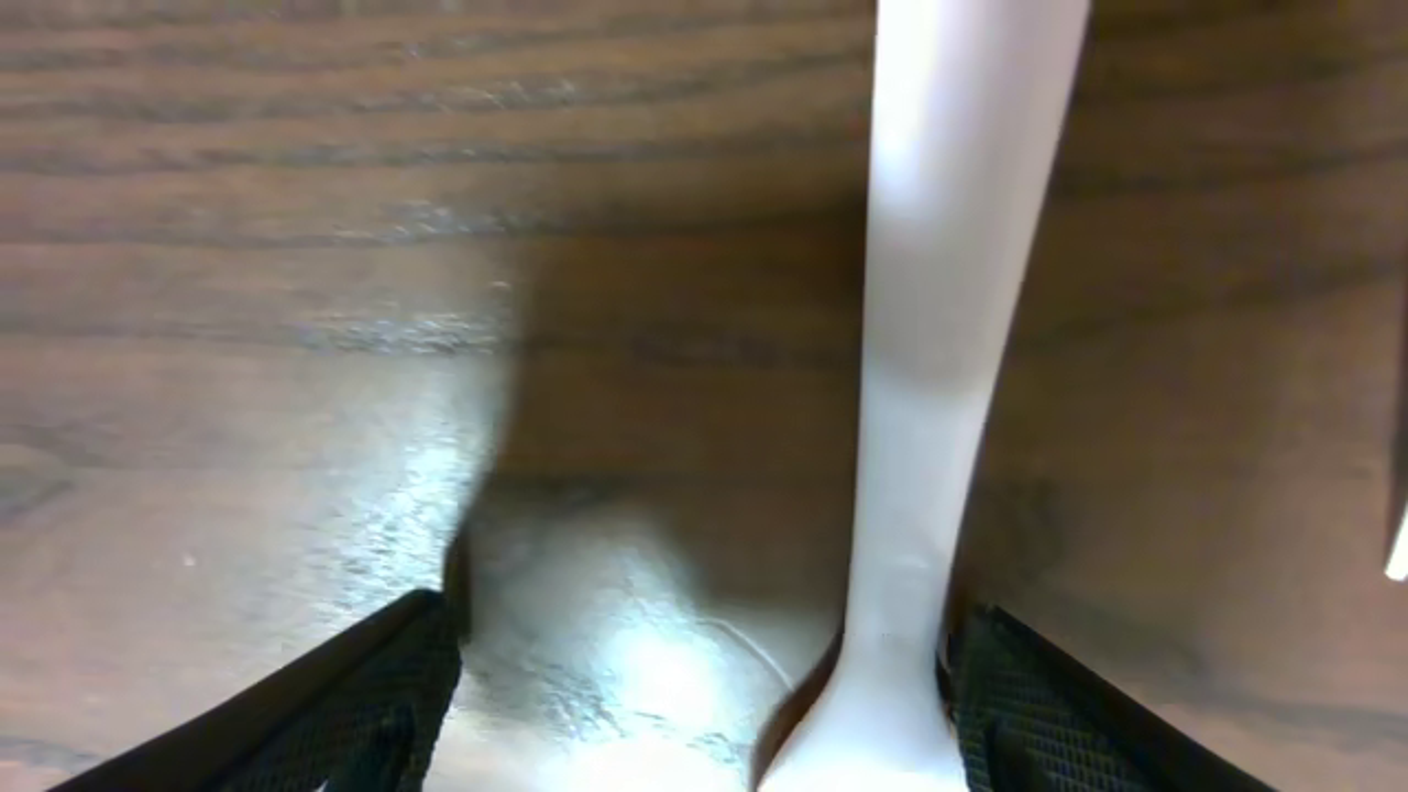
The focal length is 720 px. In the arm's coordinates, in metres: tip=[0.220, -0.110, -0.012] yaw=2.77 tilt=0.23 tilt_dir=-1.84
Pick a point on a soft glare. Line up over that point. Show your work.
Soft glare: at (639, 658)
Going straight down, the gripper lands at: (697, 634)
Offset right in the image ≈ -0.008 m
Offset up in the image ≈ -0.004 m
Image right, in the arm's axes = (cos(yaw), sin(yaw)) = (cos(2.77), sin(2.77)) = (-0.932, 0.363)
Image up, in the arm's axes = (-sin(yaw), cos(yaw)) = (-0.363, -0.932)
Move = offset right · image right + offset up · image up = -0.008 · (-0.932, 0.363) + (-0.004) · (-0.363, -0.932) = (0.009, 0.001) m
New position = tip + move = (0.220, -0.110) + (0.009, 0.001) = (0.229, -0.109) m
Distance to move = √(0.009² + 0.001²) = 0.009 m
Lined up before the move (within 0.02 m)? 0.009 < 0.02, so yes
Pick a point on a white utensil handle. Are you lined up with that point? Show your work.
White utensil handle: at (947, 262)
Going straight down, the gripper lands at: (697, 634)
Offset right in the image ≈ 0.029 m
Offset up in the image ≈ 0.051 m
Image right, in the arm's axes = (cos(yaw), sin(yaw)) = (cos(2.77), sin(2.77)) = (-0.932, 0.363)
Image up, in the arm's axes = (-sin(yaw), cos(yaw)) = (-0.363, -0.932)
Move = offset right · image right + offset up · image up = 0.029 · (-0.932, 0.363) + 0.051 · (-0.363, -0.932) = (-0.046, -0.037) m
New position = tip + move = (0.220, -0.110) + (-0.046, -0.037) = (0.174, -0.147) m
Distance to move = √((-0.046)² + (-0.037)²) = 0.059 m
Lined up (within 0.02 m)? 0.059 ≥ 0.02, so no
